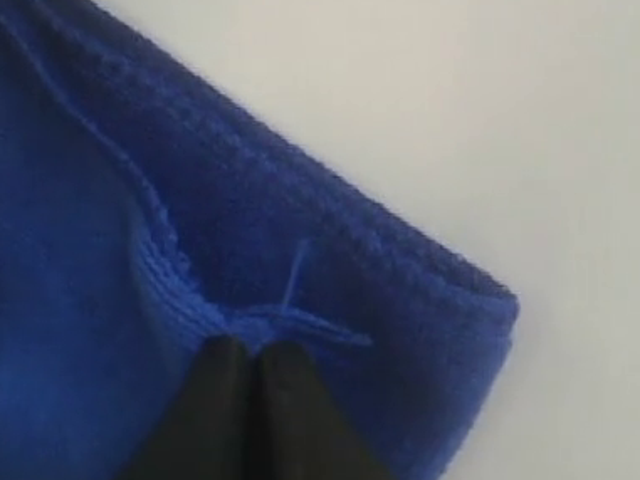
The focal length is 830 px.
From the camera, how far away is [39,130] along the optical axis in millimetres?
166

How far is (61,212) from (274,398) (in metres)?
0.086

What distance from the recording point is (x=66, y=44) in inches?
6.41

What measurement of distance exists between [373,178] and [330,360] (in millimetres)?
33

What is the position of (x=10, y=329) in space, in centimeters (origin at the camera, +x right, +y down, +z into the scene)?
(-6.3, 1.8, 16.7)

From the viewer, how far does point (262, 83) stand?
15.8 centimetres

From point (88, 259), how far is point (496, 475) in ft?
0.281

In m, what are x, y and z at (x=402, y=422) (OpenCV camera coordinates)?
(0.014, 0.031, 0.144)

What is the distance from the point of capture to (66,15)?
16.6cm

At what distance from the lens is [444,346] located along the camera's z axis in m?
0.141

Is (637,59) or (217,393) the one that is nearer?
(217,393)

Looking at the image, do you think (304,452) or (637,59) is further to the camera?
(637,59)

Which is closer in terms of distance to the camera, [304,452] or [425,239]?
[304,452]

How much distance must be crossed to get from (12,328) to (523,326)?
0.100 meters

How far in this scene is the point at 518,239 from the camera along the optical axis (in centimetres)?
14.2

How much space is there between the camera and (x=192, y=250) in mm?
156

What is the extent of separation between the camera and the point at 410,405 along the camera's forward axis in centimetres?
14.4

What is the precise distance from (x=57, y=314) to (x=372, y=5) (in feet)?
0.283

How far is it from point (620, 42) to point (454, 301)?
0.159 feet

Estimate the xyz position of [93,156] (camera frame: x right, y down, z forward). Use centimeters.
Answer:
(-4.6, -1.7, 16.3)

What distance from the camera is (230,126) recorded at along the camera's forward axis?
6.13 inches
